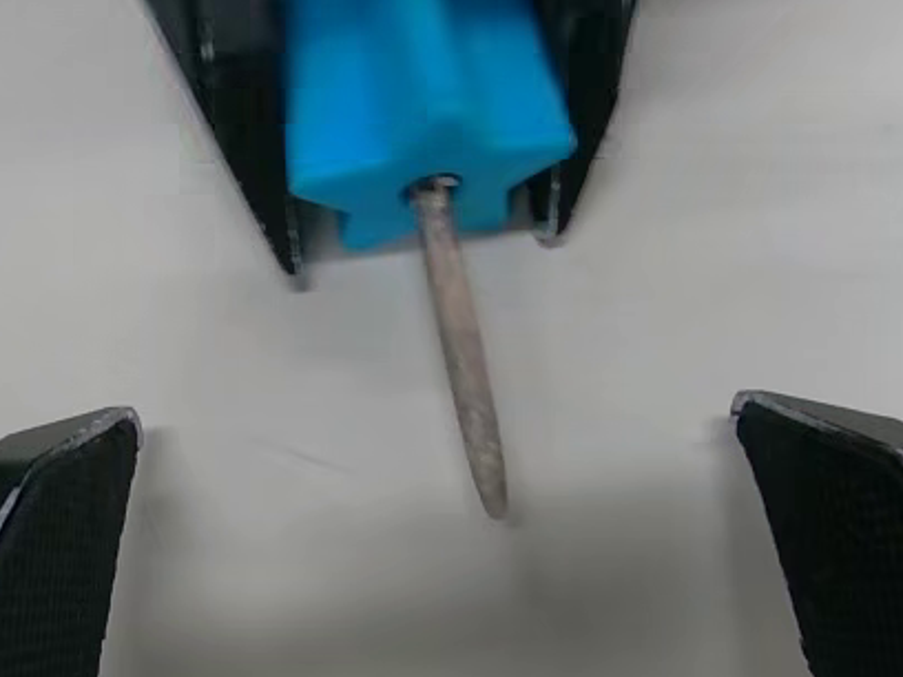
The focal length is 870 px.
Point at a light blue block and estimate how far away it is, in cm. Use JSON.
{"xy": [423, 78], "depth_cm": 9.1}
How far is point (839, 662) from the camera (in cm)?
8.1
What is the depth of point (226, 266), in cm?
11.6
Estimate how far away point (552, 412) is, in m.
0.107
